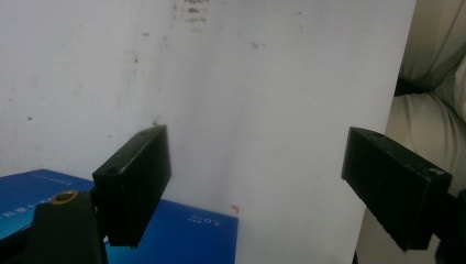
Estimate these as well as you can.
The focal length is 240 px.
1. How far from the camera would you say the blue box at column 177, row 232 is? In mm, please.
~213 millimetres
